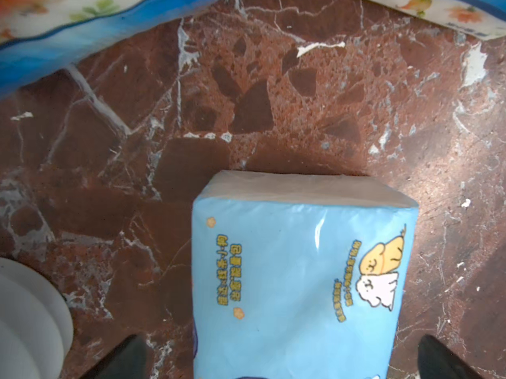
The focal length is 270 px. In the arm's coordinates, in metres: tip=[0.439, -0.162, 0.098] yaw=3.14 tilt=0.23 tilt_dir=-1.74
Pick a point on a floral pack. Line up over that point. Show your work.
Floral pack: at (2, 20)
Going straight down, the gripper lands at: (283, 309)
Offset right in the image ≈ -0.089 m
Offset up in the image ≈ 0.103 m
Image right, in the arm's axes = (cos(yaw), sin(yaw)) = (cos(3.14), sin(3.14)) = (-1.000, 0.002)
Image up, in the arm's axes = (-sin(yaw), cos(yaw)) = (-0.002, -1.000)
Move = offset right × image right + offset up × image up = -0.089 × (-1.000, 0.002) + 0.103 × (-0.002, -1.000) = (0.089, -0.103) m
Goal = tip + move = (0.439, -0.162) + (0.089, -0.103) = (0.528, -0.265) m
Distance to move = √(0.089² + (-0.103)²) = 0.136 m
Lined up before moving (within 0.02 m)? 0.136 ≥ 0.02, so no
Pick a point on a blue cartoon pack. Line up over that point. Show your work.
Blue cartoon pack: at (303, 243)
Going straight down, the gripper lands at: (283, 309)
Offset right in the image ≈ 0.008 m
Offset up in the image ≈ 0.028 m
Image right, in the arm's axes = (cos(yaw), sin(yaw)) = (cos(3.14), sin(3.14)) = (-1.000, 0.002)
Image up, in the arm's axes = (-sin(yaw), cos(yaw)) = (-0.002, -1.000)
Move = offset right × image right + offset up × image up = 0.008 × (-1.000, 0.002) + 0.028 × (-0.002, -1.000) = (-0.008, -0.028) m
Goal = tip + move = (0.439, -0.162) + (-0.008, -0.028) = (0.431, -0.190) m
Distance to move = √((-0.008)² + (-0.028)²) = 0.029 m
Lined up before moving (within 0.02 m)? 0.029 ≥ 0.02, so no
